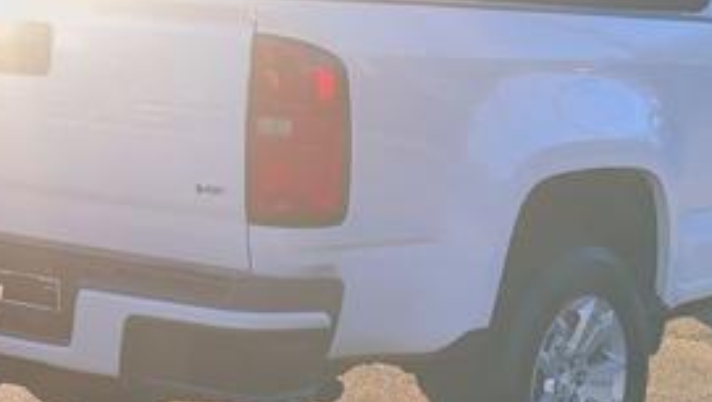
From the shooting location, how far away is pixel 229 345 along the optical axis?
4.23m

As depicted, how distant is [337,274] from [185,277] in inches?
15.5

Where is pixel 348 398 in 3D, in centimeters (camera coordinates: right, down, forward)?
(-3, 73, 630)

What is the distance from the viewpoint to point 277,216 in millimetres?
4282

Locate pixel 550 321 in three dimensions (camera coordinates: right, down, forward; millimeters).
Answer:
(562, 349, 4909)

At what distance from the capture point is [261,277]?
4.30 meters

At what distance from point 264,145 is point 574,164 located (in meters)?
1.07

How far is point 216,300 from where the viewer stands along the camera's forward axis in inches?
168

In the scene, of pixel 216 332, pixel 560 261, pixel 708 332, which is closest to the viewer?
pixel 216 332

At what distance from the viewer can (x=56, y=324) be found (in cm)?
455

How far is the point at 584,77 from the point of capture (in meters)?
4.95

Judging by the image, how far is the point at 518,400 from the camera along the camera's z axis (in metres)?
4.80

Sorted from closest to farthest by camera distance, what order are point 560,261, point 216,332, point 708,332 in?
point 216,332
point 560,261
point 708,332

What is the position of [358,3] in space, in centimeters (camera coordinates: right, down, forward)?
(1, -52, 446)

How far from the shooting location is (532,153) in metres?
4.72

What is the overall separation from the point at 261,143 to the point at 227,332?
18.8 inches

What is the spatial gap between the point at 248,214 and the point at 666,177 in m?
1.61

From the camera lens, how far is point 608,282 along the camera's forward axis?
5134 mm

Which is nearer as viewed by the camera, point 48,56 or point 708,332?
point 48,56

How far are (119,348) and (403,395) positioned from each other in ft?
7.07

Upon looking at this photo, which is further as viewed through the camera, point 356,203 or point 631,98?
point 631,98

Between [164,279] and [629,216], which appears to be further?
[629,216]

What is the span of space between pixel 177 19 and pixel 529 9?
1.16m
